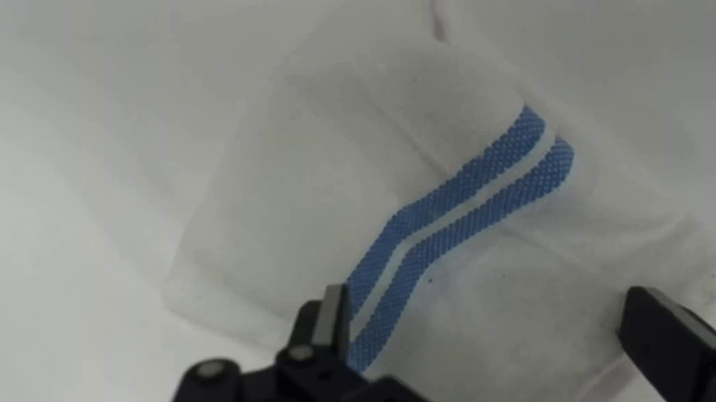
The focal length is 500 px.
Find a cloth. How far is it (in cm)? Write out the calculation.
Location: (414, 185)
Opposite edges: (245, 112), (614, 393)
Size in the image = √((614 - 245)² + (393 - 112)²) = 464 px
Physical size ≈ 17.6 cm
Depth = focal length × physical size / size in the image = 500 × 17.6 / 464 = 19.0 cm
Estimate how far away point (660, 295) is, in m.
0.16
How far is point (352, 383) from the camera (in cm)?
10.5
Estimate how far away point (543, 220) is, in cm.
17.2
